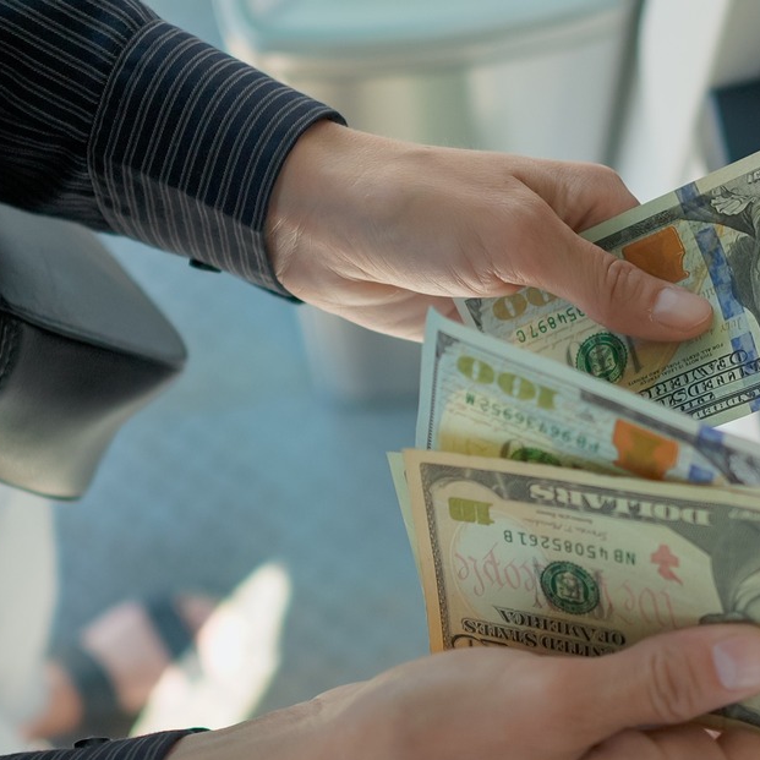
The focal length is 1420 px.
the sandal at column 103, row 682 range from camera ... 81.6 centimetres
